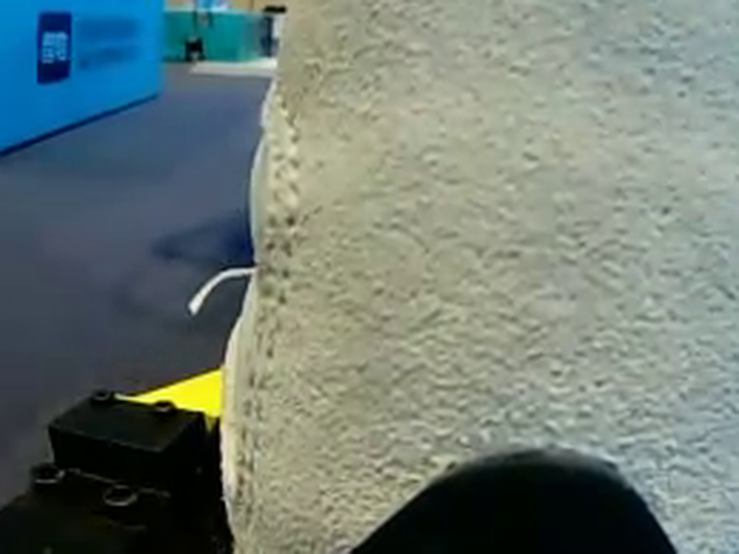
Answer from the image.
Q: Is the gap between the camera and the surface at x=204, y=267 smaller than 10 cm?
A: no
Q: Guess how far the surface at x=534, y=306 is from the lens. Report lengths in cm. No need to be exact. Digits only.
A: 5
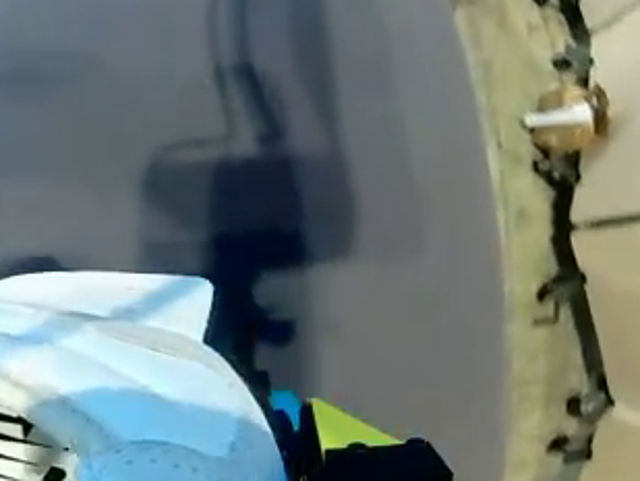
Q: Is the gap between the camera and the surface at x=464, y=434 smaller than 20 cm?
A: no
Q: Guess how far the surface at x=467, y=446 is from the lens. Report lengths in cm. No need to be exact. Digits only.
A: 42
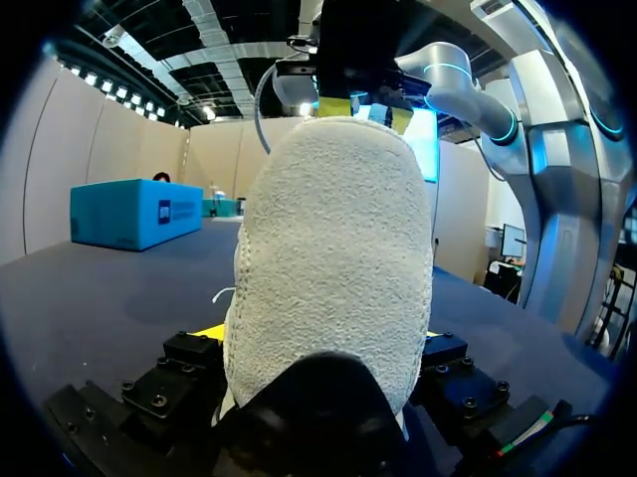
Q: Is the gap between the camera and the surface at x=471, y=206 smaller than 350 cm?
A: yes
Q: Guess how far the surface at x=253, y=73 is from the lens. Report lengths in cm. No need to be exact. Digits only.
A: 322
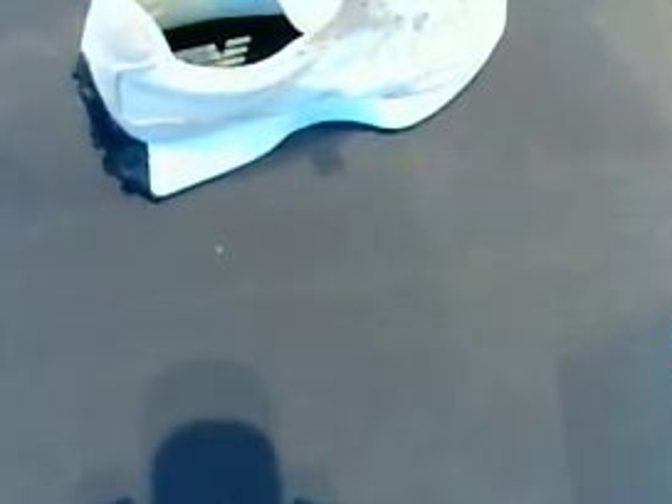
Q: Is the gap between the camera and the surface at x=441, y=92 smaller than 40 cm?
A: yes
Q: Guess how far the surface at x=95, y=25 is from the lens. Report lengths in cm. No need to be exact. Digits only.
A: 20
